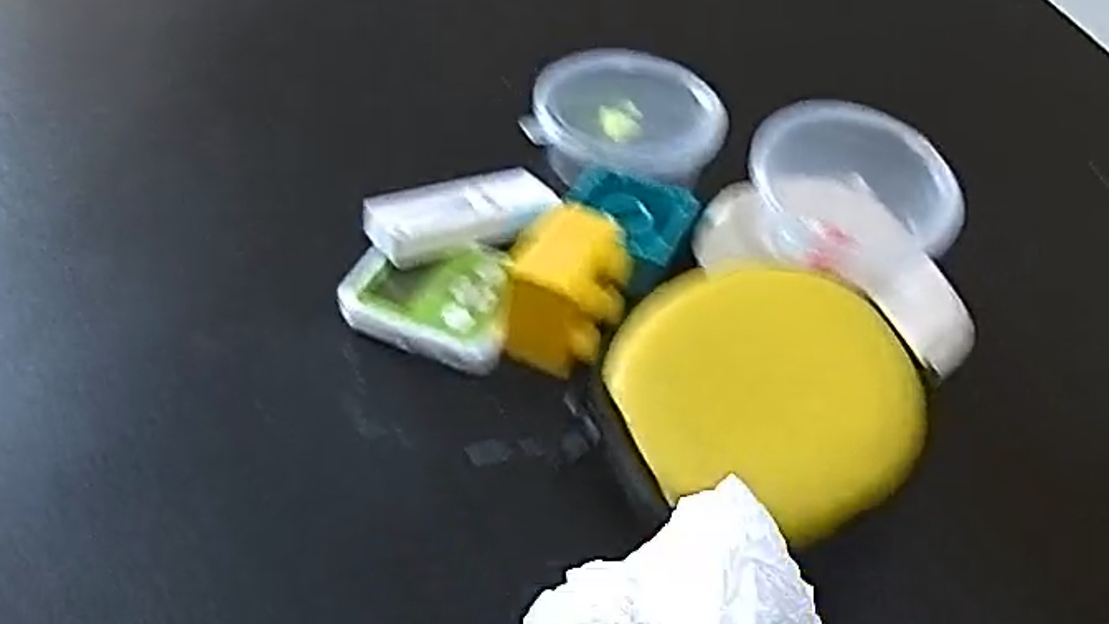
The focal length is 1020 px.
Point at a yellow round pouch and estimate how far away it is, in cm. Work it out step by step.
Location: (766, 377)
Edges: (689, 274), (844, 520)
Apparent size = √((844 - 689)² + (520 - 274)²) = 291 px
Real size ≈ 7.0 cm
Distance from the camera = focal length × real size / apparent size = 1020 × 7.0 / 291 = 24.5 cm
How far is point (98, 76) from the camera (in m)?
0.33
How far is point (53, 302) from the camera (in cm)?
25.7
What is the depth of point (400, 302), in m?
0.27
